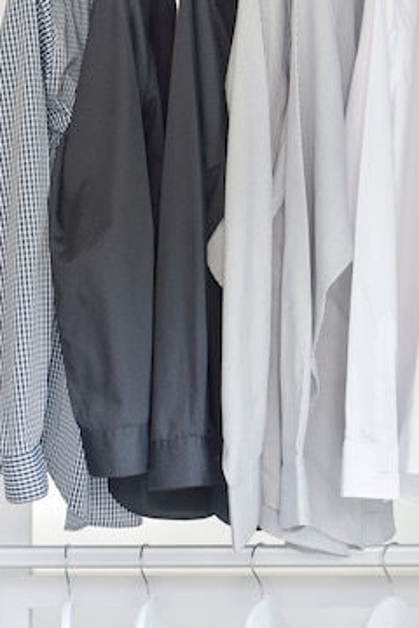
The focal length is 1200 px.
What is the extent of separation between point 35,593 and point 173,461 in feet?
2.46

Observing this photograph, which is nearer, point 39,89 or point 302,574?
point 39,89

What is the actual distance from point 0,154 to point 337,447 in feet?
1.95

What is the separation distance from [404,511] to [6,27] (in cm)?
110

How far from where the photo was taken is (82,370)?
1.50 m

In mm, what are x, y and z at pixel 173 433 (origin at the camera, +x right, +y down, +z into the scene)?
(-44, 146, 1479)

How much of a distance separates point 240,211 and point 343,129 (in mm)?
174

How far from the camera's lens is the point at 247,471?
1484 mm

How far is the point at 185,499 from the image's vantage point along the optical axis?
1628 millimetres

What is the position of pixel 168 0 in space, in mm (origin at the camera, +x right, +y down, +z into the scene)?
(-57, -436, 1654)

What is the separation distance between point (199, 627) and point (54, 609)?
256mm

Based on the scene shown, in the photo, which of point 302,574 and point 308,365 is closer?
point 308,365

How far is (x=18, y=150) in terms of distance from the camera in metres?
1.58

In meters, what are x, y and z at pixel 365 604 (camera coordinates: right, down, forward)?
(0.27, 0.50, 2.10)

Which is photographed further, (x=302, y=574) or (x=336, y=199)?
(x=302, y=574)

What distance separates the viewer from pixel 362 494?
4.81ft

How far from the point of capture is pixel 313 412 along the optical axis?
5.14 feet

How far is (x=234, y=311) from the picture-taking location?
1476mm

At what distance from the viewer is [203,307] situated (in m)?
1.50

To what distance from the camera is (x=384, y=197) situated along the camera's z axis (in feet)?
4.89

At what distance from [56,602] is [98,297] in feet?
2.72
